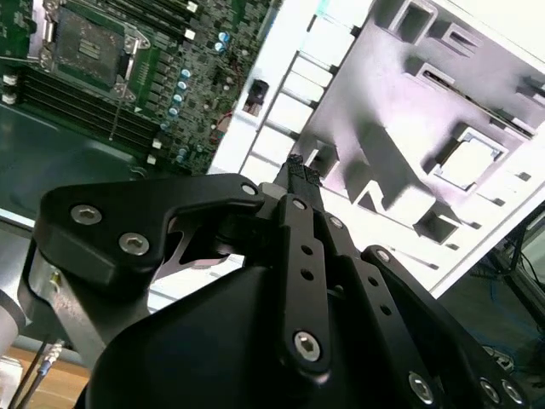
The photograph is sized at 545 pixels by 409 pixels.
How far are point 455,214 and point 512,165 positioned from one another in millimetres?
84

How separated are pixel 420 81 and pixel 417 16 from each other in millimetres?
69

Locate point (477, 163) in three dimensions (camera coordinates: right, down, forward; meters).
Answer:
(0.223, -0.043, 0.362)

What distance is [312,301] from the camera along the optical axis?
75 mm

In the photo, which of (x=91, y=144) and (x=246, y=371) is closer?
(x=246, y=371)

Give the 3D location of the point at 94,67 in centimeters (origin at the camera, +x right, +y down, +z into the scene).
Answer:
(-17.1, -13.1, 32.4)

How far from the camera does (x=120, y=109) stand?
346 millimetres

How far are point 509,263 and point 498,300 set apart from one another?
62.3 cm

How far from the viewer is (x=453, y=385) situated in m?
0.080

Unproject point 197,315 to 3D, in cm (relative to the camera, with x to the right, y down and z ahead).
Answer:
(-1.5, 2.2, 6.7)

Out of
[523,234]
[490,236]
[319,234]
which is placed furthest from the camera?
[523,234]

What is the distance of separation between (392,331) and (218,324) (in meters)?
0.039

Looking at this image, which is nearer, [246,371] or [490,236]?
[246,371]

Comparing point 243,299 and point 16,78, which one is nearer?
point 243,299

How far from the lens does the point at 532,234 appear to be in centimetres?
126.1

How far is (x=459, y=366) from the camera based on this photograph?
3.20 inches

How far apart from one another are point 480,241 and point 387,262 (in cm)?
40.9

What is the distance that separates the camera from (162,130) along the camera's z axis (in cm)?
35.2

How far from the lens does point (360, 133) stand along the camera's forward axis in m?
0.366

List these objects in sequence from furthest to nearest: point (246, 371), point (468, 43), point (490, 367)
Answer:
point (468, 43) → point (490, 367) → point (246, 371)

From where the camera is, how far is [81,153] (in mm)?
342

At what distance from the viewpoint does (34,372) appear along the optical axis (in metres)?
0.493

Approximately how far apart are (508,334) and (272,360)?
7.275 feet
